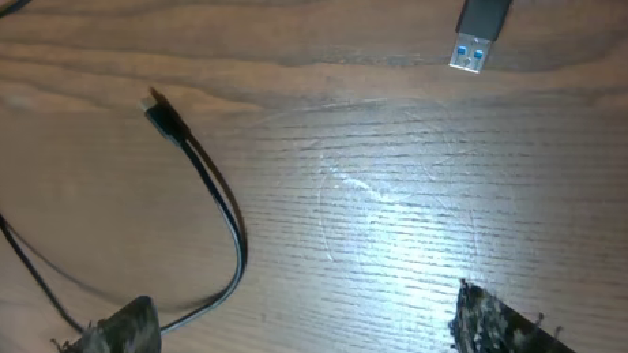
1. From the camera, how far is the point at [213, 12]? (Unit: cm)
Around 20.7 centimetres.
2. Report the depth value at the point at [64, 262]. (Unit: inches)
Around 13.4 inches.
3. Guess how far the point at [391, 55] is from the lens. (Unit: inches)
Around 7.2 inches.
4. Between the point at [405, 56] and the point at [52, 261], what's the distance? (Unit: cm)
Around 32.0 centimetres.
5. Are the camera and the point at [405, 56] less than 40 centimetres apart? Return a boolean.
True
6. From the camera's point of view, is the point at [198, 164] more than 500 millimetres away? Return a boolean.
False
